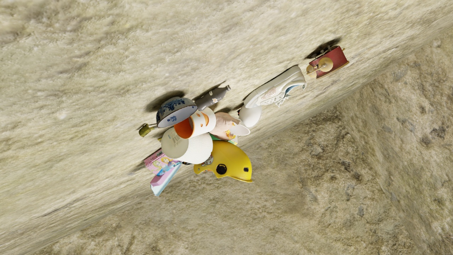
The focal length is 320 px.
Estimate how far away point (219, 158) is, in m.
1.201
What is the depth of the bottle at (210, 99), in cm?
90.2
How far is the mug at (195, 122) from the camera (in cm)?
97.4
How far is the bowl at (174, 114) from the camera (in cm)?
81.9
